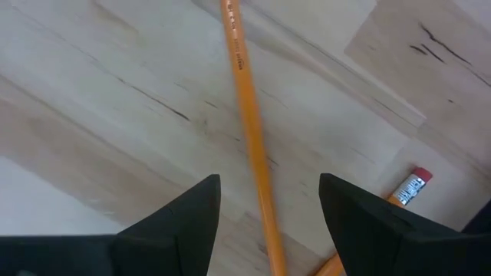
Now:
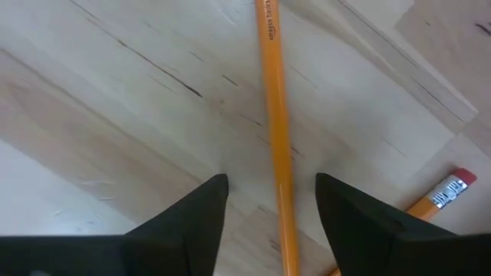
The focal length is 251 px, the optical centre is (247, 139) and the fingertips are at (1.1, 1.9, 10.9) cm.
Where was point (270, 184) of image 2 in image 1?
[252, 192]
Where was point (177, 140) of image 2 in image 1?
[170, 158]
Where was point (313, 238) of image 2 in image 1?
[298, 241]
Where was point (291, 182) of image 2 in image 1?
[271, 190]
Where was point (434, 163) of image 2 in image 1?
[396, 165]
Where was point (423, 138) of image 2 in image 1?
[383, 143]
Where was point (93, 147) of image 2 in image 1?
[98, 169]
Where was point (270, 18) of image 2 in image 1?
[238, 53]
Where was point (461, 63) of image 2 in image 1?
[405, 78]
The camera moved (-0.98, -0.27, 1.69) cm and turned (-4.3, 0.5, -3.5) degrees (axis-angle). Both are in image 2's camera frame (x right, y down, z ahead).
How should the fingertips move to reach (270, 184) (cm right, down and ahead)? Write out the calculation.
Match in image 1: (252, 192)
Lens distortion: small
Corrected for the turn = (252, 192) rotated by (4.3, -0.5, 3.5) degrees = (247, 173)
Shift in x = 247 − 270 = -23 px
Pixels from centre = 247 − 247 = 0 px
Depth = (focal length × move right − pixels from centre × move ahead) / shift = (251 × (-0.98) − 0 × 1.69) / (-23) = (-245.98 − 0) / (-23) = -245.98 / (-23) = 10.7 cm
Right of the camera = (x − centre x) × depth / focal length = (270 − 247) × 10.7 / 251 = 1.0 cm
Down from the camera = (y − centre y) × depth / focal length = (184 − 139) × 10.7 / 251 = 1.9 cm
From the fingertips = (right, down, depth) − fingertips = (1.0, 1.9, 10.7) − (1.1, 1.9, 10.9) = (-0.1, 0.0, -0.2) cm
Between the fingers? yes
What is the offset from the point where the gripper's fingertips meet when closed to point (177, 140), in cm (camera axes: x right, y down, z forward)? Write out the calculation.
Match in image 1: (170, 158)
Lens distortion: small
Corrected for the turn = (170, 158) rotated by (4.3, -0.5, 3.5) degrees = (167, 134)
Shift in x = 167 − 177 = -10 px
Pixels from centre = 167 − 247 = -80 px
Depth = (focal length × move right − pixels from centre × move ahead) / shift = (251 × (-0.98) − (-80) × 1.69) / (-10) = (-245.98 − (-135.2)) / (-10) = -110.78 / (-10) = 11.1 cm
Right of the camera = (x − centre x) × depth / focal length = (177 − 247) × 11.1 / 251 = -3.1 cm
Down from the camera = (y − centre y) × depth / focal length = (140 − 139) × 11.1 / 251 = 0.0 cm
From the fingertips = (right, down, depth) − fingertips = (-3.1, 0.0, 11.1) − (1.1, 1.9, 10.9) = (-4.2, -1.9, 0.2) cm
Between the fingers? maybe
